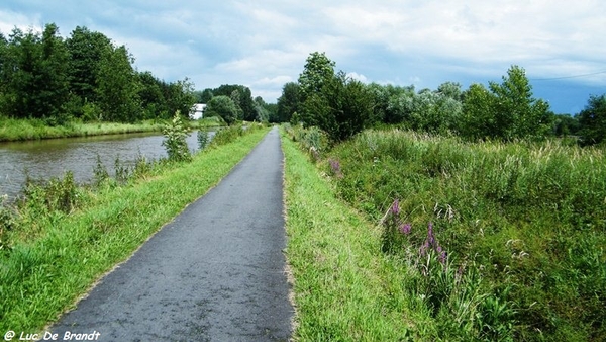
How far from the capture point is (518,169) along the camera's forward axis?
7707 millimetres

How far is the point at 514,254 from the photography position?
18.1ft

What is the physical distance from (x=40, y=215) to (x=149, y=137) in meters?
38.8

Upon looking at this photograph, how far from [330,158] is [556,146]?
1021 centimetres

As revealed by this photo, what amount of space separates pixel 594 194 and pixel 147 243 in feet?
24.6

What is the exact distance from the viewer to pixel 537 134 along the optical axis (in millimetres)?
34281

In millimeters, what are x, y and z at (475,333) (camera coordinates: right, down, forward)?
(1926, 1813, 4332)

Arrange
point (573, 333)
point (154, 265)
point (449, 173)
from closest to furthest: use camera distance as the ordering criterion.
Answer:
point (573, 333) < point (154, 265) < point (449, 173)

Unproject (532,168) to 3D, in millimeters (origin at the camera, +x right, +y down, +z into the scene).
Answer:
(4584, -50, 7727)

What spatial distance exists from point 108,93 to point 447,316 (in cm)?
6485

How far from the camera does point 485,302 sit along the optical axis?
462 centimetres

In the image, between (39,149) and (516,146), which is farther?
(39,149)

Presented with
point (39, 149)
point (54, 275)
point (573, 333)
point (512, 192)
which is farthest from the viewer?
point (39, 149)

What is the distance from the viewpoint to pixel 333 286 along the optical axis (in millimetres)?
5039

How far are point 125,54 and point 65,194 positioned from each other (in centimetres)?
7127

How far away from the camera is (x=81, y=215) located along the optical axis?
7551mm

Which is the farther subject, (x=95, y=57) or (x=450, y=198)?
(x=95, y=57)

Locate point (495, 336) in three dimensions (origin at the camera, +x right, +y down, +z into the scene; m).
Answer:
(2.13, 1.83, 4.28)

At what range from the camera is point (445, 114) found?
49.9 m

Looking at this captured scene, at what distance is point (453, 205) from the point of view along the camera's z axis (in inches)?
298

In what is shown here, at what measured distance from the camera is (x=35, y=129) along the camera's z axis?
108 ft

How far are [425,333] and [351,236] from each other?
134 inches
